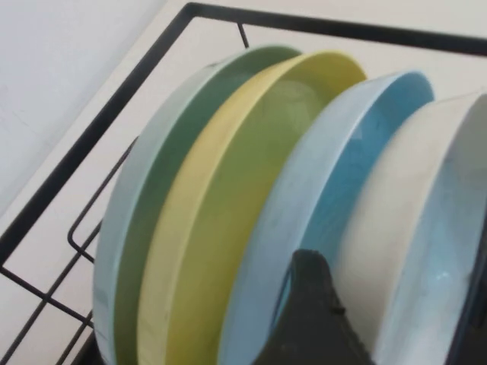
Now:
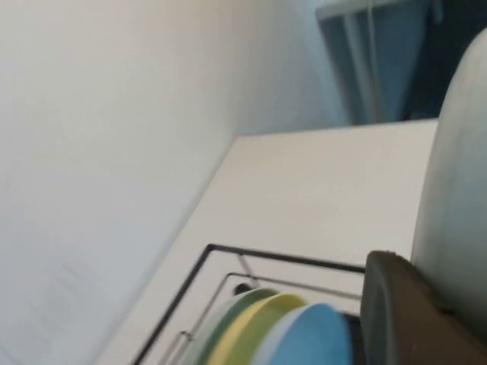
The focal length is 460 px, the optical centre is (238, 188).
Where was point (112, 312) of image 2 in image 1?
[22, 131]
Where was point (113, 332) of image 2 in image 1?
[24, 159]
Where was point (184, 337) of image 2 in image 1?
[122, 172]
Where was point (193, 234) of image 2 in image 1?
[148, 43]
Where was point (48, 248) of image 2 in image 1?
out of view
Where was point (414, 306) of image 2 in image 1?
on the gripper
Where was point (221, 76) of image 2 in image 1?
out of view
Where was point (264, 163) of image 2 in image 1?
out of view
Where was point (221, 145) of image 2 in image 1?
out of view
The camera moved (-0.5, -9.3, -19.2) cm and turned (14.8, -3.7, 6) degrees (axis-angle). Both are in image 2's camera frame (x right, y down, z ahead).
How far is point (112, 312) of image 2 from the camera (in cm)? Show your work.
In image 1: (22, 131)
Lens distortion: small
Corrected for the turn = (22, 131) rotated by (-14.8, 3.7, -6) degrees = (57, 271)
Parallax in x = 57 - 112 = -55 px
Pixels from centre = 57 - 238 = -181 px
Depth = (focal length × move right - pixels from centre × move ahead) / parallax = (460 × (-0.5) - (-181) × (-19.2)) / (-55) = (-230 - 3475.2) / (-55) = -3705.2 / (-55) = 67.4 cm
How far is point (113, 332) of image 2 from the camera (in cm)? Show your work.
In image 1: (24, 159)
Lens distortion: small
Corrected for the turn = (24, 159) rotated by (-14.8, 3.7, -6) degrees = (59, 299)
Parallax in x = 59 - 113 = -54 px
Pixels from centre = 59 - 238 = -179 px
Depth = (focal length × move right - pixels from centre × move ahead) / parallax = (460 × (-0.5) - (-179) × (-19.2)) / (-54) = (-230 - 3436.8) / (-54) = -3666.8 / (-54) = 67.9 cm
